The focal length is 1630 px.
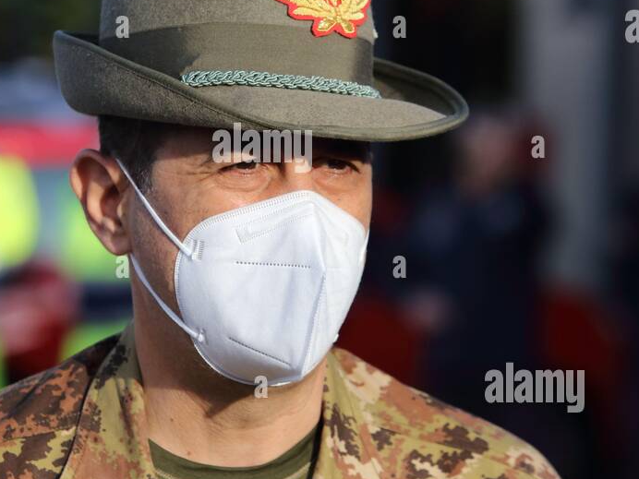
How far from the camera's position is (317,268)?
2451 millimetres

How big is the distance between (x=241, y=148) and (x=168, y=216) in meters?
0.16

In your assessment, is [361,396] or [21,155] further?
[21,155]

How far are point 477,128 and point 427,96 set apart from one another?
4.58m

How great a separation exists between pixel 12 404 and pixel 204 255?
1.25 ft

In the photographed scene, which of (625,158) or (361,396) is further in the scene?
(625,158)

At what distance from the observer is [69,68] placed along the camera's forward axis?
101 inches

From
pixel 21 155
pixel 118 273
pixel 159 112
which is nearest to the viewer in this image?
pixel 159 112

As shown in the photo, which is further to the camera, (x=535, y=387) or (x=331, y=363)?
(x=535, y=387)

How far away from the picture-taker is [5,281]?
305 inches

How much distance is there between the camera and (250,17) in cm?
245

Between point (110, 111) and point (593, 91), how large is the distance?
9127 mm

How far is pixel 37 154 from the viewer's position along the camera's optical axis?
28.8ft

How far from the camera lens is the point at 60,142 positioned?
29.0ft

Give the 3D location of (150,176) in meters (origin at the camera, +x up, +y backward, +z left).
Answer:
(0.10, -2.48, 0.26)

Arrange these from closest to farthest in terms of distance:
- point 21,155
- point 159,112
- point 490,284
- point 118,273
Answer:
point 159,112
point 118,273
point 490,284
point 21,155

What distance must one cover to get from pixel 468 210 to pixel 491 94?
25.4 feet

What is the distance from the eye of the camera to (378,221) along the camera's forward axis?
9.09 meters

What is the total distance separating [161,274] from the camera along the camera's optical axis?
8.18ft

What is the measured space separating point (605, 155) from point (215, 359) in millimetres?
6681

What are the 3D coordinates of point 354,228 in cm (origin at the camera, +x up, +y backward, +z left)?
(2, -249, -5)

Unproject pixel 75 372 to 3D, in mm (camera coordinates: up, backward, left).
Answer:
(-211, -2585, 388)

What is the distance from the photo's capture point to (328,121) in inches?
94.1
